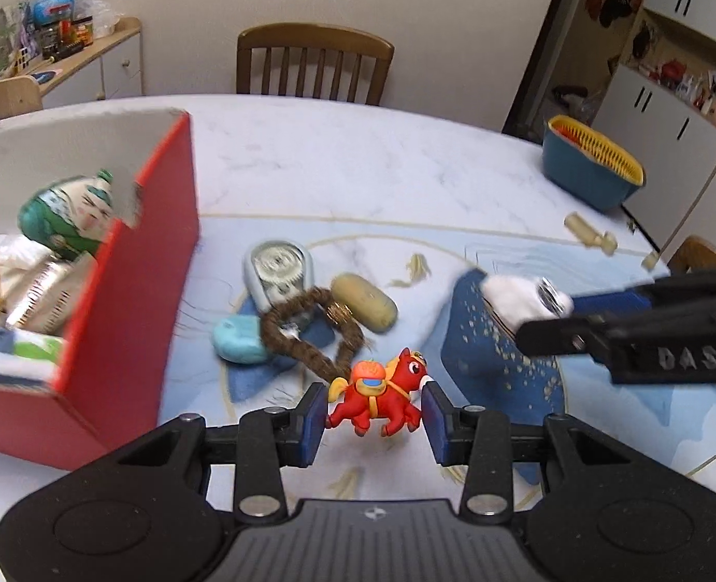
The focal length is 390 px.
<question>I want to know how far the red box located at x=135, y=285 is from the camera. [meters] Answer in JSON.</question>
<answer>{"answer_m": 0.165}</answer>
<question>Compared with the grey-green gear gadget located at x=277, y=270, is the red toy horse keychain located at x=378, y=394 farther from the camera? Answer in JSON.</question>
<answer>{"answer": false}</answer>
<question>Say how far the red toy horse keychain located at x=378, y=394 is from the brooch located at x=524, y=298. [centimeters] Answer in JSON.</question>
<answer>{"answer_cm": 9.1}</answer>
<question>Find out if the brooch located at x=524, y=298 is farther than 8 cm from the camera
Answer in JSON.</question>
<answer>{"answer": true}</answer>
